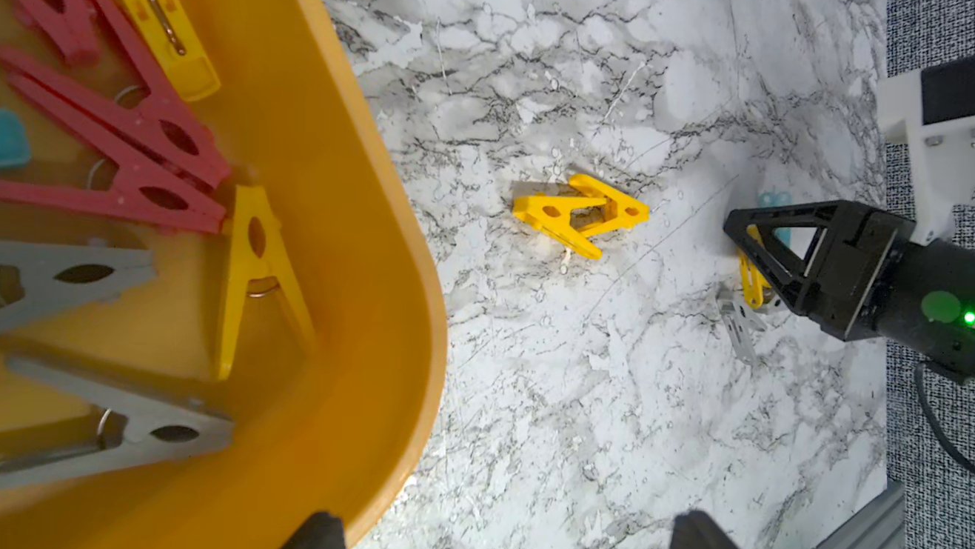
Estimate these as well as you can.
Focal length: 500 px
**To get the tool pointing straight at the yellow-orange storage box @ (367, 201), which way do I go and by how much (inches)?**
left by 1.3, then up by 1.6

**Distance of the yellow clothespin @ (597, 221) from the gripper fingertips (inches)? Just the number.**
7.1

**fingertips—the grey clothespin @ (737, 327) distance (inches)? Just the number.**
11.9

**Report the distance the yellow-orange storage box @ (367, 201) lies ahead of the fingertips along the gripper's heading. I need it in inches. Just the number.**
2.2

